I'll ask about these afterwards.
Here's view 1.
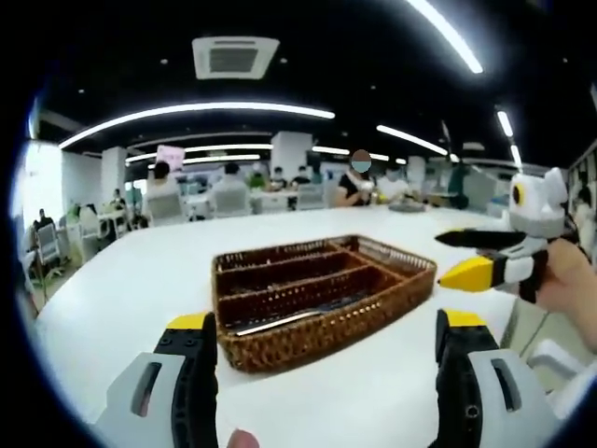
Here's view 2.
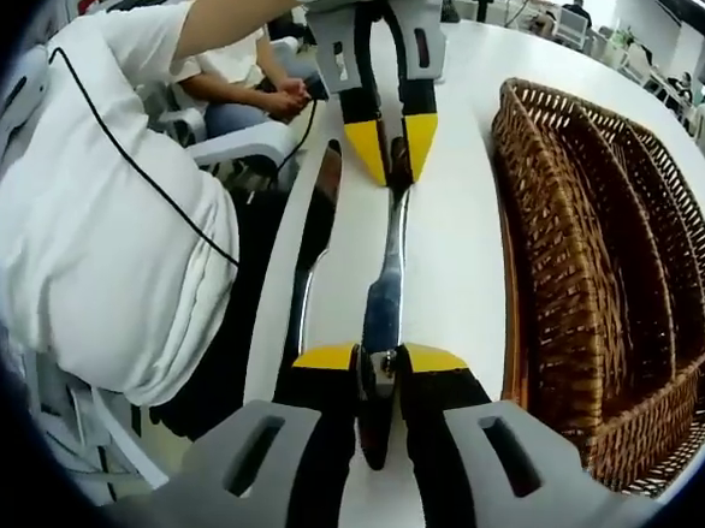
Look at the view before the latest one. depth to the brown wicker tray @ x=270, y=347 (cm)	16.0
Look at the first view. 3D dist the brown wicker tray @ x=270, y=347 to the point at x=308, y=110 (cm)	364.4
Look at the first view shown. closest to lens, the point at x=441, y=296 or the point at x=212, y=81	point at x=441, y=296
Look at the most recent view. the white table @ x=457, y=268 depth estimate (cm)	13.8
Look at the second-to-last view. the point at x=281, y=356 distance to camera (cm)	16.9
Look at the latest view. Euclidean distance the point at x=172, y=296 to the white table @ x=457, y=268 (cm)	24.2
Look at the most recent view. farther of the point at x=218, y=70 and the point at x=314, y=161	point at x=218, y=70
